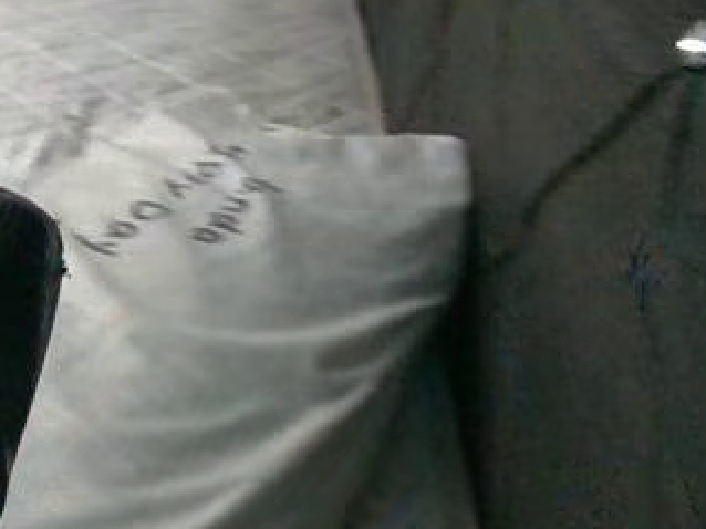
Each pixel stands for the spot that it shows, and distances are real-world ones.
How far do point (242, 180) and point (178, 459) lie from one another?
20.5 centimetres

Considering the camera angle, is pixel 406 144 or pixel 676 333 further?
pixel 406 144

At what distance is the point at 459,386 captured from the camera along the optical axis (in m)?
0.61

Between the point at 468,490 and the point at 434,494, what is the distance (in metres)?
0.02

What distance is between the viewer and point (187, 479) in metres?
0.38

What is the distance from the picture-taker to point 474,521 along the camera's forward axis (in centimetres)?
54.9

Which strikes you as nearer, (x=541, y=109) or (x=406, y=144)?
(x=541, y=109)

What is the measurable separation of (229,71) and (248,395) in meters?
0.72

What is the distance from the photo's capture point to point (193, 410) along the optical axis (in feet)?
1.31

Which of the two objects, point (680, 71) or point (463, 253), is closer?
point (680, 71)

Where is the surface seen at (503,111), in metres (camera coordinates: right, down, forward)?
(0.091, -0.094, 0.555)

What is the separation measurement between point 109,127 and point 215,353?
22.39 inches

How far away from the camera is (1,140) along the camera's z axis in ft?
2.88

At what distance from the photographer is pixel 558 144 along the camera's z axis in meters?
0.46

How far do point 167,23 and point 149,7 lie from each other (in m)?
0.06

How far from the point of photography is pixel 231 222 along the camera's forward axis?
49.8 cm

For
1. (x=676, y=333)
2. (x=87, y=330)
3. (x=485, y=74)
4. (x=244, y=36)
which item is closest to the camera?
(x=676, y=333)

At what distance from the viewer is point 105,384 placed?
0.39 meters

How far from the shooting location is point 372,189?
57.1 centimetres

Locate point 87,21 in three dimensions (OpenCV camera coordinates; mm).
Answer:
(-355, -326, 1162)

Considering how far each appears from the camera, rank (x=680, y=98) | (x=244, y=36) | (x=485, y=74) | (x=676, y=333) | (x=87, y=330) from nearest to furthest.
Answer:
(x=676, y=333), (x=680, y=98), (x=87, y=330), (x=485, y=74), (x=244, y=36)

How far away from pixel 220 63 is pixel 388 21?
22.3cm

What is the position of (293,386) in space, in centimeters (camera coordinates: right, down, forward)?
(-2.9, 5.8, 44.0)
